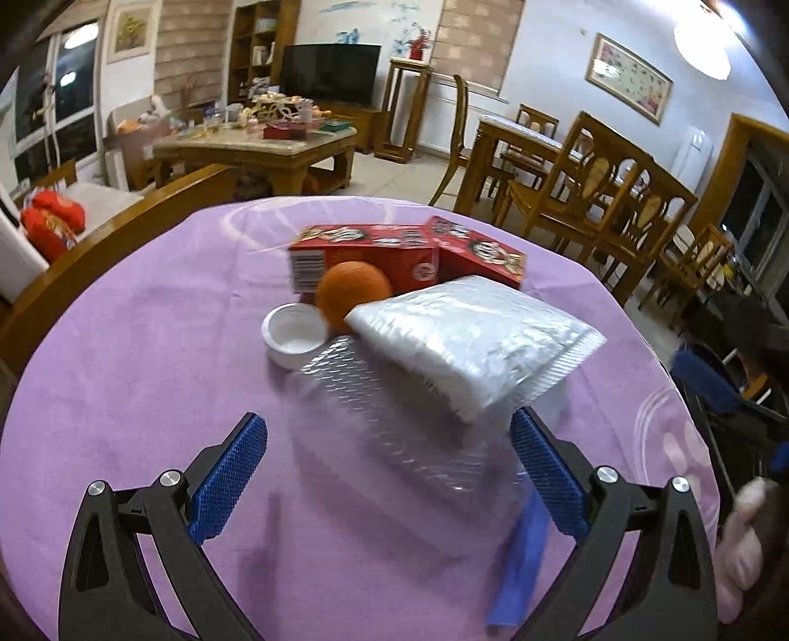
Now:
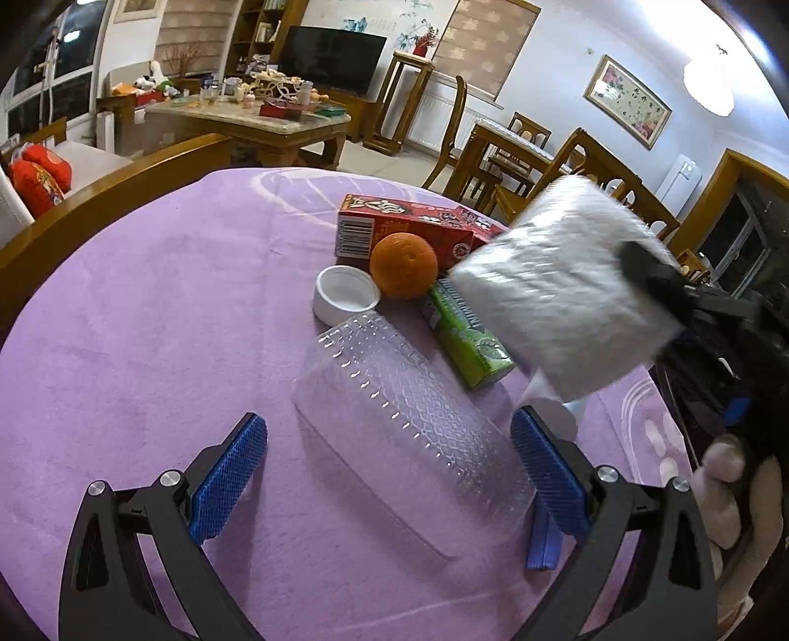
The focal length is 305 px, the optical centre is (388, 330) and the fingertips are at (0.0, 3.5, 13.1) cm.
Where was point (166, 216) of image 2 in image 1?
[142, 267]
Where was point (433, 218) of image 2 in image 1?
[392, 239]
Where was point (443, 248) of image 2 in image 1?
[400, 271]
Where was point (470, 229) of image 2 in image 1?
[436, 244]
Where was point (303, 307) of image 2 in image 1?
[259, 349]
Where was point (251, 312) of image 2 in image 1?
[210, 359]
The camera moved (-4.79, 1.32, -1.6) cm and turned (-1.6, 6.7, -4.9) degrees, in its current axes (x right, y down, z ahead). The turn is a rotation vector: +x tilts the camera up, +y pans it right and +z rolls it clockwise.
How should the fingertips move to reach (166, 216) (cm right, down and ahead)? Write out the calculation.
Match in image 1: (142, 267)
Lens distortion: too large to triangulate
Depth ≈ 18.5 cm
Right of the camera ≈ -17.9 cm
Down from the camera ≈ -9.2 cm
Offset = (right, down, depth) − fingertips = (-17.9, -9.2, 18.5) − (0.0, 3.5, 13.1) = (-17.9, -12.7, 5.4) cm
Between the fingers? no
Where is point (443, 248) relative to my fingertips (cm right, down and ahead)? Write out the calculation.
Match in image 1: (400, 271)
Lens distortion: small
Corrected for the turn = (400, 271) rotated by (1.6, -6.7, 4.9) degrees = (370, 262)
Shift in x = 370 − 443 = -73 px
Pixels from centre = 370 − 388 = -18 px
Depth = (focal length × move right − pixels from centre × move ahead) ÷ shift = (305 × (-4.79) − (-18) × (-1.6)) ÷ (-73) = (-1460.95 − 28.8) ÷ (-73) = -1489.75 ÷ (-73) = 20.4 cm
Right of the camera ≈ 3.8 cm
Down from the camera ≈ -5.7 cm
Offset = (right, down, depth) − fingertips = (3.8, -5.7, 20.4) − (0.0, 3.5, 13.1) = (3.8, -9.2, 7.3) cm
Between the fingers? no
